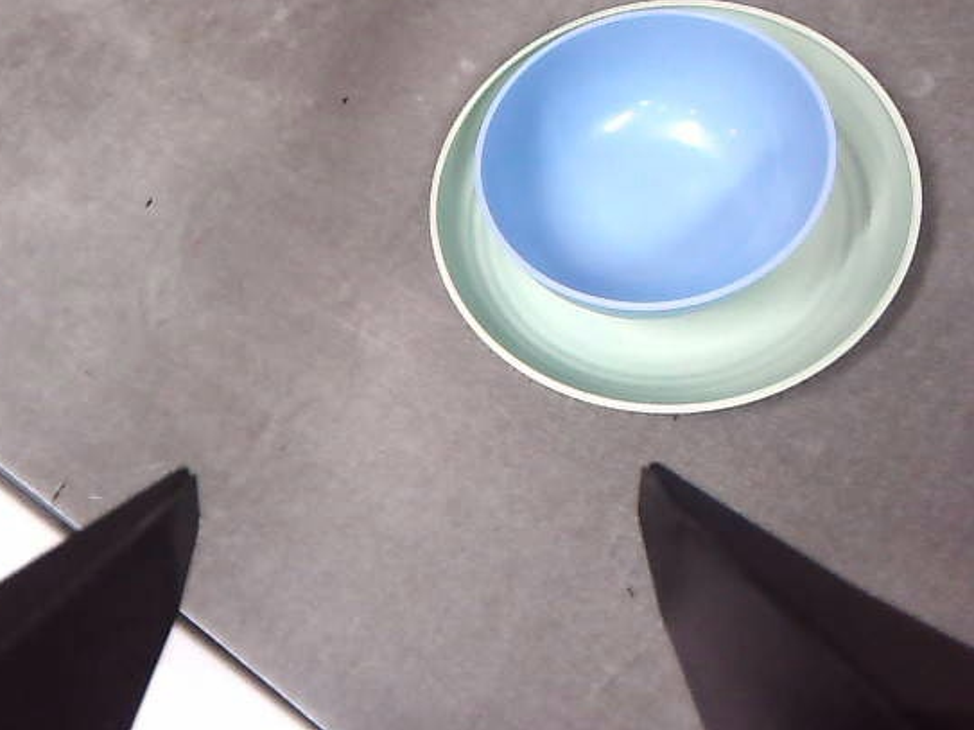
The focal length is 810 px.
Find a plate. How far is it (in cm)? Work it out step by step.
Pixel: (727, 356)
Edges: (431, 207), (921, 207)
Apparent span = 921 − 431 = 490 px
Physical span ≈ 20.1 cm
Distance from the camera = focal length × physical span / apparent span = 810 × 20.1 / 490 = 33.2 cm
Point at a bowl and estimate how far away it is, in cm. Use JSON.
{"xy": [655, 158], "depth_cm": 38.1}
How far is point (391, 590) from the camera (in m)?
0.34
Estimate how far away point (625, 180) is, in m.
0.38
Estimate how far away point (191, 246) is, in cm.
42.9
